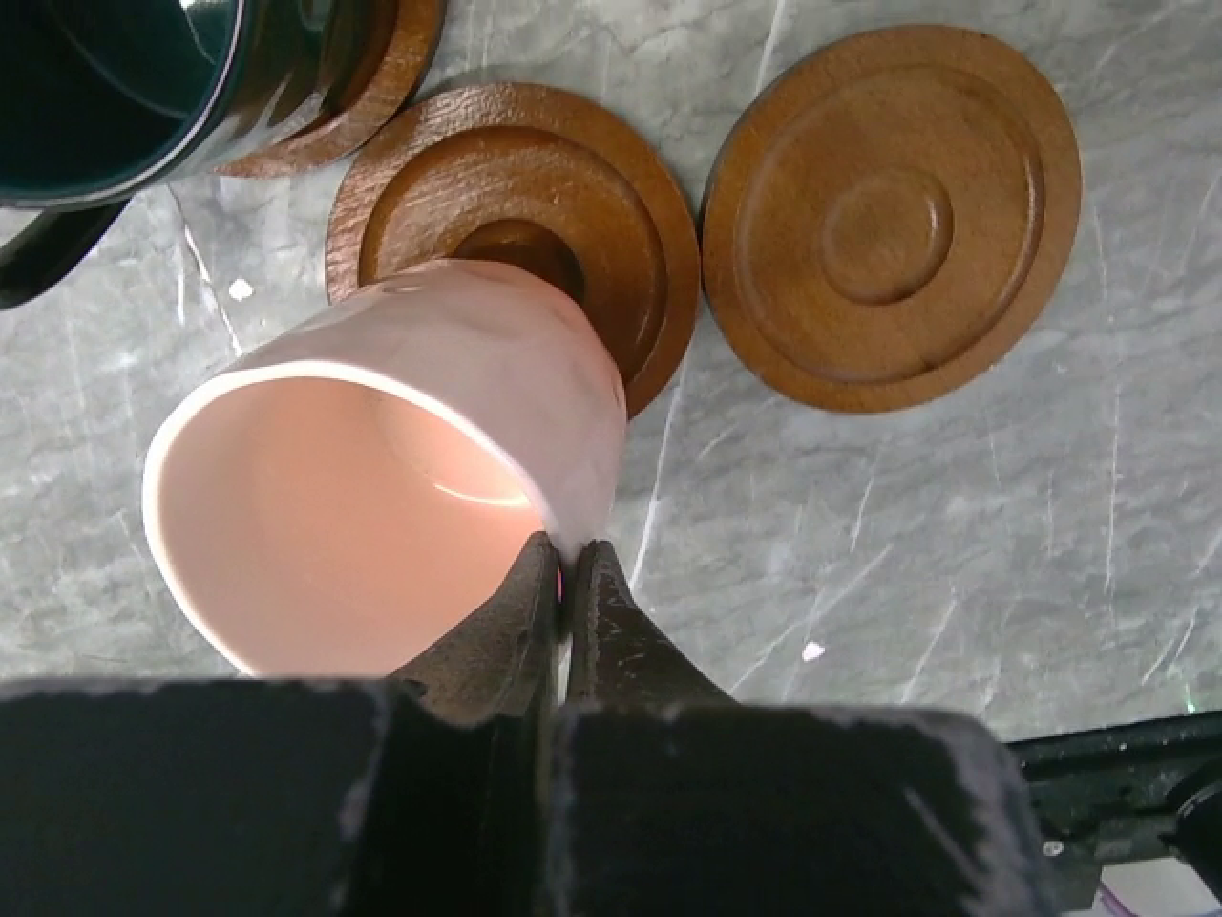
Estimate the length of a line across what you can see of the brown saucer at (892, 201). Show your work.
True span ~ 10.8 cm
Edges: (705, 219), (1077, 219)
Apparent span = 1077 - 705 = 372 px
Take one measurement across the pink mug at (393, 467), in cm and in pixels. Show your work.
True span ~ 10.6 cm
Edges: (175, 599), (600, 343)
Apparent span = sqrt((600 - 175)**2 + (599 - 343)**2) = 496 px
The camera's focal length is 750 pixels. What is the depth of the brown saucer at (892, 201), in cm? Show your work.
Distance = focal length * true span / apparent span = 750 * 10.8 / 372 = 21.8 cm
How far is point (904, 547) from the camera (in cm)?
27.7
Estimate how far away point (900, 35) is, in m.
0.191
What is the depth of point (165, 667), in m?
0.296
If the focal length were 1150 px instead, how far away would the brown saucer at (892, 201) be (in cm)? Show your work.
Distance = focal length * true span / apparent span = 1150 * 10.8 / 372 = 33.4 cm
